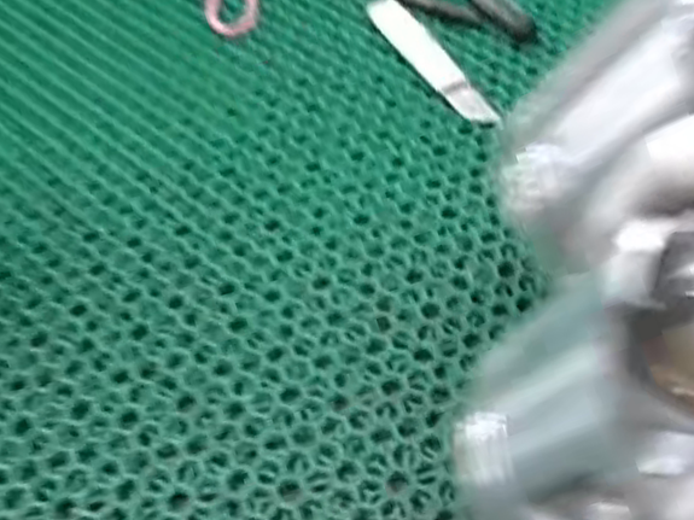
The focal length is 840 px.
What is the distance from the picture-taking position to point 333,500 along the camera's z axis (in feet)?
1.04

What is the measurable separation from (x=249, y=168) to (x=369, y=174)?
6.0 cm

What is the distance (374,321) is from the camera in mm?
368

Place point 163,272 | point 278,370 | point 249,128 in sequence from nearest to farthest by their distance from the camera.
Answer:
point 278,370
point 163,272
point 249,128

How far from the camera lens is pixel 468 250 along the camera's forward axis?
392 millimetres

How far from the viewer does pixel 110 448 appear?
0.33 metres

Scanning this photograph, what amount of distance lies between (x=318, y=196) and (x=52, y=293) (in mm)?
131

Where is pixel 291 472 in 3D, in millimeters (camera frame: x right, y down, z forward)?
(-22, 84, 324)

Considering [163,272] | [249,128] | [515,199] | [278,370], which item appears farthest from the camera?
[249,128]

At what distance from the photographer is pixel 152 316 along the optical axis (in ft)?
1.23

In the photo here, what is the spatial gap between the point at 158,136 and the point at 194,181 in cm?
3.9

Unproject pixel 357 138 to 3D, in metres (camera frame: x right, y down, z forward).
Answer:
(0.006, -0.062, 0.443)

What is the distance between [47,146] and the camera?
440mm

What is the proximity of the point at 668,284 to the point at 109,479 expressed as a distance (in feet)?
0.72

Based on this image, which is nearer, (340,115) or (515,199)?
(515,199)

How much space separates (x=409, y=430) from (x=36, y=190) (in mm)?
222

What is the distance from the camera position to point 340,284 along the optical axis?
38.2 centimetres

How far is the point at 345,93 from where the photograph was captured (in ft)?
1.52

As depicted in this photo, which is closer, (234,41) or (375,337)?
(375,337)

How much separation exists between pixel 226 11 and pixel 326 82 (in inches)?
3.23

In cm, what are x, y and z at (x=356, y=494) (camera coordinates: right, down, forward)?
(0.4, 9.1, 31.8)

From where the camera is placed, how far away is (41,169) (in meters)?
0.43

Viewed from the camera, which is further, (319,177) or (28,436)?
(319,177)
